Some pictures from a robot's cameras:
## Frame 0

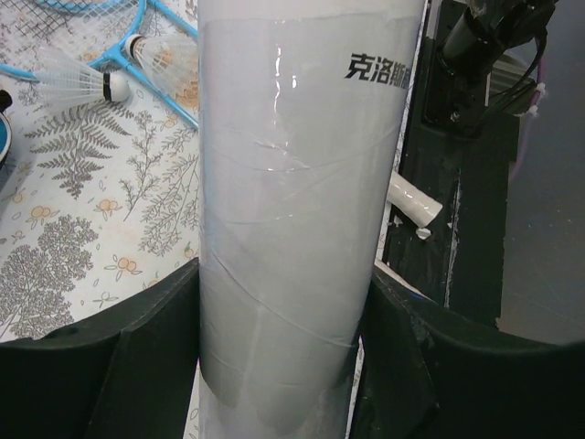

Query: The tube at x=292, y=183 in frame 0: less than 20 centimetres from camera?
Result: Yep
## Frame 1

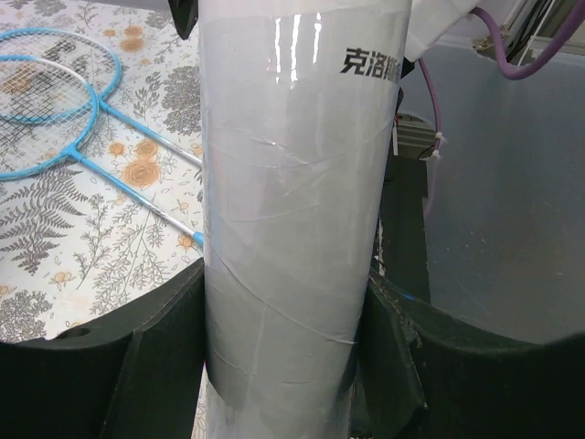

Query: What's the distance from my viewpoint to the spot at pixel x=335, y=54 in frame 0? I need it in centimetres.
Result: Around 8.1 centimetres
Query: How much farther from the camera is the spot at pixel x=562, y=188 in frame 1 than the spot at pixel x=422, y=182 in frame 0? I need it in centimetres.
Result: 10.6 centimetres
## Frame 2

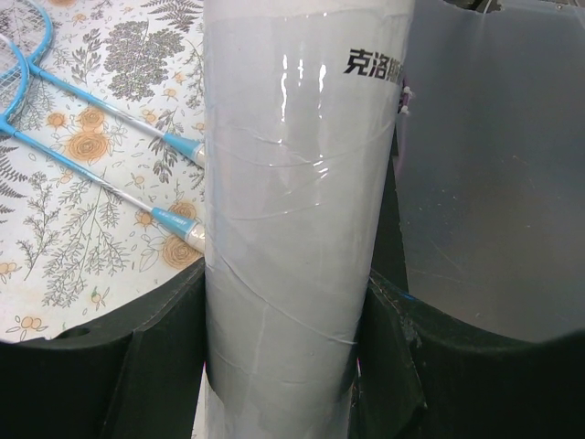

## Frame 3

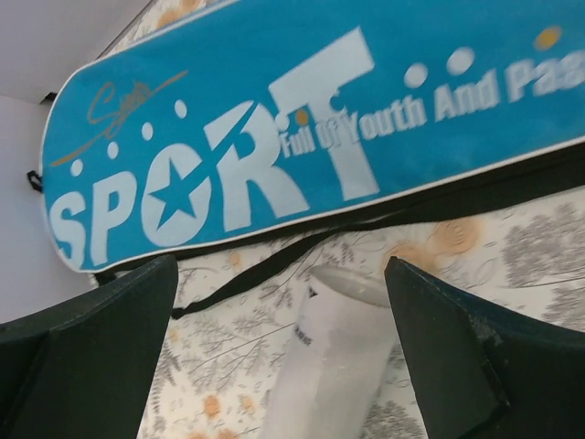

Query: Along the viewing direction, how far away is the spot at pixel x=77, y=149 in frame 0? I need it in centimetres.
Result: Around 35.2 centimetres
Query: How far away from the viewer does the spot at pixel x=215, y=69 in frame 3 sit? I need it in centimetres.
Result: Around 29.9 centimetres
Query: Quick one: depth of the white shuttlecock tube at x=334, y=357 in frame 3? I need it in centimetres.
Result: Around 21.4 centimetres
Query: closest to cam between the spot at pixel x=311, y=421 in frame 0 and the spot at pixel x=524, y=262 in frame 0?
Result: The spot at pixel x=311, y=421 in frame 0
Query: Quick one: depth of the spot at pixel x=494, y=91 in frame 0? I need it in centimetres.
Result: Around 43.3 centimetres
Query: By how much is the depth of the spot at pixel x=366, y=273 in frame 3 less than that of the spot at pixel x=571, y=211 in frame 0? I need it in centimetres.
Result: 11.8 centimetres
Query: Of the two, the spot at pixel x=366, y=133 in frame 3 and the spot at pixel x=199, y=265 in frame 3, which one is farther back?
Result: The spot at pixel x=199, y=265 in frame 3
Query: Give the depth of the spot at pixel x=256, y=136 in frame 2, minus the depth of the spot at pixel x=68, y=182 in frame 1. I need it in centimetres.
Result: -34.8 centimetres
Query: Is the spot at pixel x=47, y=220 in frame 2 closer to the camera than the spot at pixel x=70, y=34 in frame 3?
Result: Yep
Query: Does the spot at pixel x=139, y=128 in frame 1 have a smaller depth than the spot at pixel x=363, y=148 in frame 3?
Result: Nope
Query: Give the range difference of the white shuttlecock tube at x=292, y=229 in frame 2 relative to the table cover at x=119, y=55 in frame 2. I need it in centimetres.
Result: Around -38.2 centimetres
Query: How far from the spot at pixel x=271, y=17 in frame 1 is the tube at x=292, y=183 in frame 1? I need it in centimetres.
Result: Around 3.7 centimetres
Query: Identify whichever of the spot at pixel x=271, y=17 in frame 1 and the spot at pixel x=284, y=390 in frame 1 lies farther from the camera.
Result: The spot at pixel x=284, y=390 in frame 1
